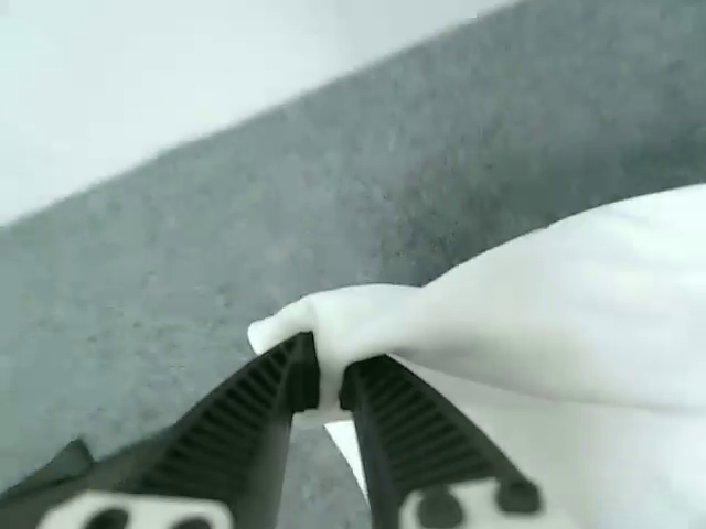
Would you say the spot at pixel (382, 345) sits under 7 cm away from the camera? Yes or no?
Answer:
no
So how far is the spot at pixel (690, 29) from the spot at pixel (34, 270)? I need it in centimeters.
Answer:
A string stretched from the spot at pixel (690, 29) to the spot at pixel (34, 270) would measure 50.1 cm.
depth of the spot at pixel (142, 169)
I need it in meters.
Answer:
The spot at pixel (142, 169) is at a depth of 0.392 m.
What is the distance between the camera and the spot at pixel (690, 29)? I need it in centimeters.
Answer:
From the viewpoint of this photo, the spot at pixel (690, 29) is 33.0 cm away.
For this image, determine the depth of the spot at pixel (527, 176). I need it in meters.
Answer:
The z-distance from the camera to the spot at pixel (527, 176) is 0.327 m.
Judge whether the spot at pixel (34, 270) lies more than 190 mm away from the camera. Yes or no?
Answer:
yes
